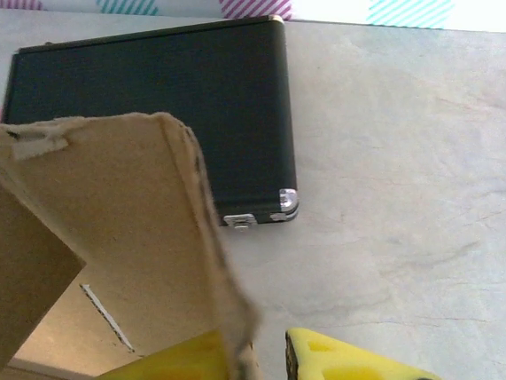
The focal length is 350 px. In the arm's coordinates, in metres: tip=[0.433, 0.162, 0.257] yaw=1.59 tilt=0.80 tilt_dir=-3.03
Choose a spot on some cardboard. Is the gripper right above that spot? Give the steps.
Cardboard: at (53, 166)
Going straight down, the gripper lands at: (285, 339)
Gap right in the picture ~ -0.041 m
Gap up in the picture ~ 0.037 m
Picture right, in the arm's axes = (cos(yaw), sin(yaw)) = (cos(1.59), sin(1.59)) = (-0.019, 1.000)
Picture up, in the arm's axes = (-sin(yaw), cos(yaw)) = (-1.000, -0.019)
Move = gap right * picture right + gap up * picture up = -0.041 * (-0.019, 1.000) + 0.037 * (-1.000, -0.019) = (-0.036, -0.042) m
Goal = tip + move = (0.433, 0.162) + (-0.036, -0.042) = (0.397, 0.120) m
Length of the move = sqrt((-0.036)**2 + (-0.042)**2) = 0.055 m
Lined up (within 0.02 m)? 0.055 >= 0.02, so no
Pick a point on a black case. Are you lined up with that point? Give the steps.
Black case: at (217, 75)
Going straight down, the gripper lands at: (285, 339)
Gap right in the picture ~ -0.054 m
Gap up in the picture ~ 0.238 m
Picture right, in the arm's axes = (cos(yaw), sin(yaw)) = (cos(1.59), sin(1.59)) = (-0.019, 1.000)
Picture up, in the arm's axes = (-sin(yaw), cos(yaw)) = (-1.000, -0.019)
Move = gap right * picture right + gap up * picture up = -0.054 * (-0.019, 1.000) + 0.238 * (-1.000, -0.019) = (-0.237, -0.059) m
Goal = tip + move = (0.433, 0.162) + (-0.237, -0.059) = (0.196, 0.103) m
Length of the move = sqrt((-0.237)**2 + (-0.059)**2) = 0.244 m
Lined up (within 0.02 m)? 0.244 >= 0.02, so no
